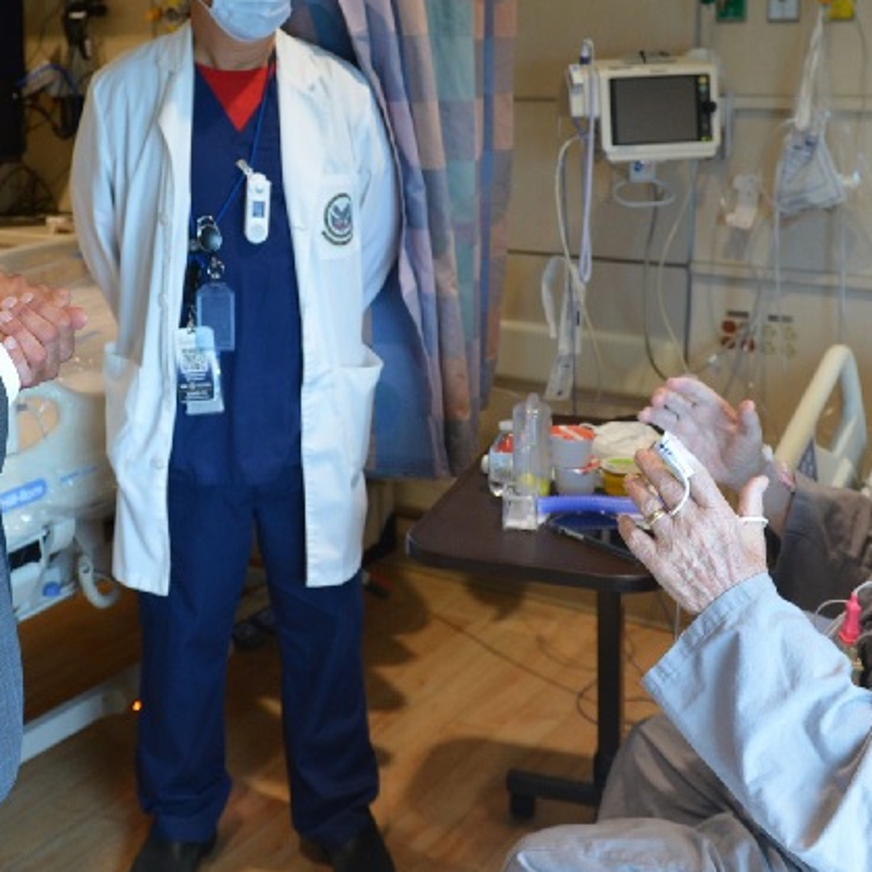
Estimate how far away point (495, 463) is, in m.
2.256
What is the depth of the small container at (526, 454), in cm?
223.0
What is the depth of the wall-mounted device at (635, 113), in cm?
298.8
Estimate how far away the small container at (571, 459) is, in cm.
224.2
